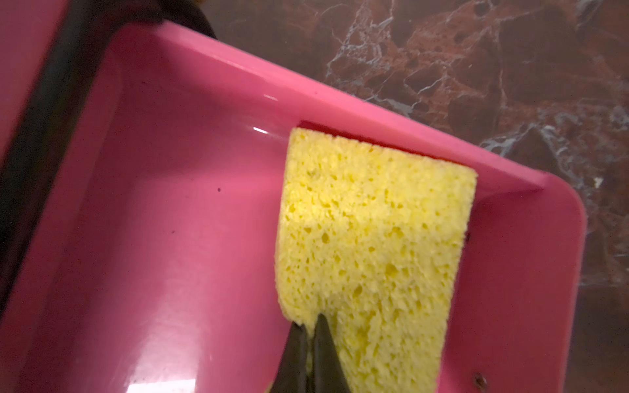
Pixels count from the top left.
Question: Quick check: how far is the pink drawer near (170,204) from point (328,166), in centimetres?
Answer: 7

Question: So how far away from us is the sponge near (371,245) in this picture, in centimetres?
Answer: 9

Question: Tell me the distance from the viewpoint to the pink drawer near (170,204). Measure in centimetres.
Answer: 9

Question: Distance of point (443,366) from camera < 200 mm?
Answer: Yep

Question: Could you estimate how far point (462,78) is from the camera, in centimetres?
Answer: 16

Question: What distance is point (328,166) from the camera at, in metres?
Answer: 0.09

